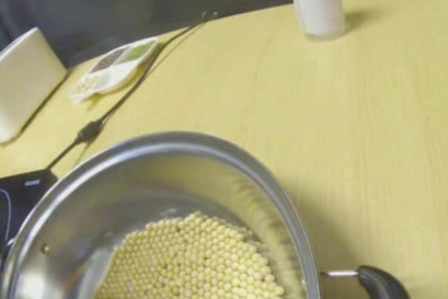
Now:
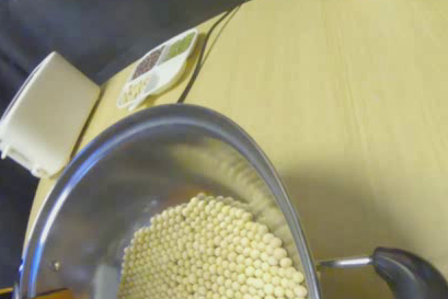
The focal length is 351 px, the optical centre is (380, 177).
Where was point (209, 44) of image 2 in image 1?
[161, 56]
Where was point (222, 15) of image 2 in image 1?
[185, 30]
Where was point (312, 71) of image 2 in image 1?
[223, 105]
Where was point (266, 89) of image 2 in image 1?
[181, 113]
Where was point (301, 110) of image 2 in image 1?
hidden
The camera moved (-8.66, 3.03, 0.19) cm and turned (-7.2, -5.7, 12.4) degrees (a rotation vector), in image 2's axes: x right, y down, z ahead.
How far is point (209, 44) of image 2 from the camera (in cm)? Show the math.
Same point in image 1: (161, 56)
Lens distortion: too large to triangulate
Depth by eye ≈ 47.4 cm
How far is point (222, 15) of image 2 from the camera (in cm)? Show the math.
Same point in image 1: (185, 30)
Lens distortion: too large to triangulate
Depth by eye ≈ 52.3 cm
